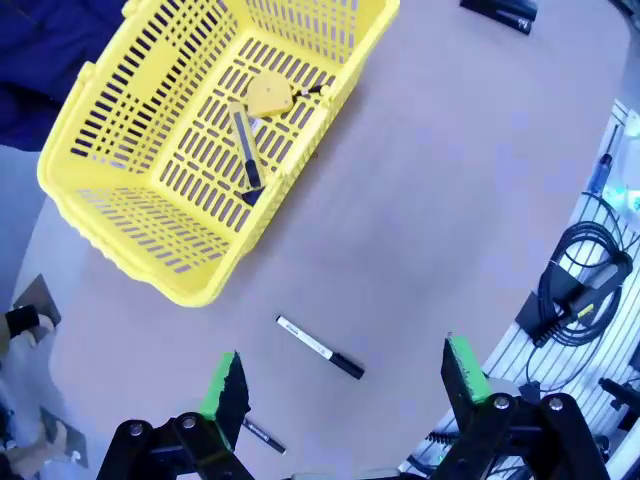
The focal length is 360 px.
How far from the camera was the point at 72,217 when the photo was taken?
0.298 metres

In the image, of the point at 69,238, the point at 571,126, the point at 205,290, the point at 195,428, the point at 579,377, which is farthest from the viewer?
the point at 69,238

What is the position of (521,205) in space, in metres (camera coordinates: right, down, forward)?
(0.276, -0.054, 0.439)

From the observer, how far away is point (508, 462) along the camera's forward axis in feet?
1.825

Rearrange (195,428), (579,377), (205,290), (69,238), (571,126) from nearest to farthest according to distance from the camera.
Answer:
(195,428), (205,290), (571,126), (579,377), (69,238)

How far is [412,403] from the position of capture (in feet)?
1.512

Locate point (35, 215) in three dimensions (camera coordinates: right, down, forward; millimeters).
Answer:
(-1527, -158, 1523)

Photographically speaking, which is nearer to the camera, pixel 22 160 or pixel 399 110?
pixel 399 110

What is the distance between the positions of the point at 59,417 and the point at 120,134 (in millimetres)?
2092

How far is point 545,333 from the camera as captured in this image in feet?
1.793

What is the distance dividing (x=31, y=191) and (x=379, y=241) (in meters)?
1.987

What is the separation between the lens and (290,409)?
1.567 ft

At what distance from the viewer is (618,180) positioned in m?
0.531

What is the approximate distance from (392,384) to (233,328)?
231 millimetres

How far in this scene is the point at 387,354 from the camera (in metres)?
0.462

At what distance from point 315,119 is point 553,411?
0.839ft

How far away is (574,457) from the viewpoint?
65mm

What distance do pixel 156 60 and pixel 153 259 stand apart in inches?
9.47

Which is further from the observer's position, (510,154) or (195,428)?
(510,154)

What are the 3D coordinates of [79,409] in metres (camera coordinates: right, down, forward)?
(-0.448, 0.308, 0.522)

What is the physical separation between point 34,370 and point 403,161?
2.271 metres

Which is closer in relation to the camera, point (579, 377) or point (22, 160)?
point (579, 377)

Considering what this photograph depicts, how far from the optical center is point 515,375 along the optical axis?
582 millimetres
